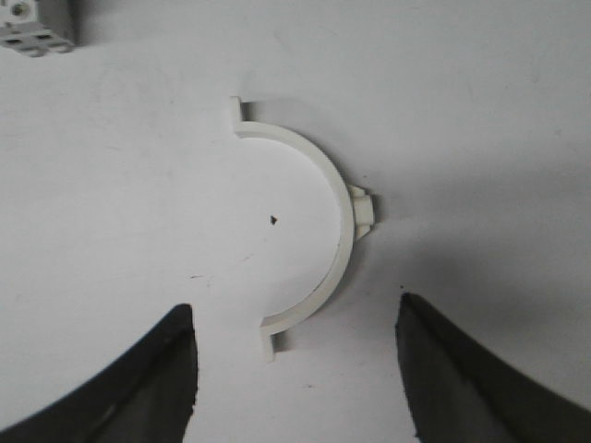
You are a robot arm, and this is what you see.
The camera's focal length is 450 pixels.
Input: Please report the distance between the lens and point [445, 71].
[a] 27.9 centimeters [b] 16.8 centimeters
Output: [a]
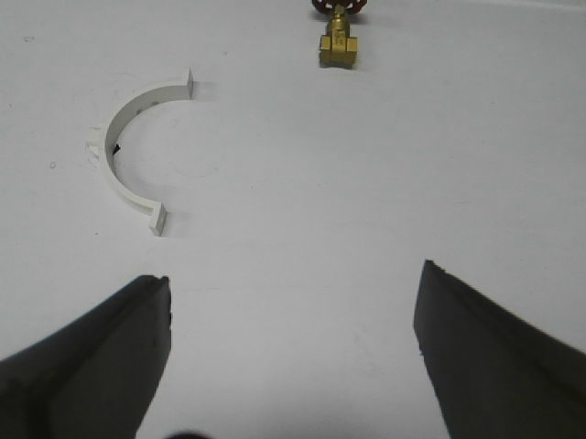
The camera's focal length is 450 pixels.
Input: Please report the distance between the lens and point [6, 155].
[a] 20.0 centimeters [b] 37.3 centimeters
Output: [b]
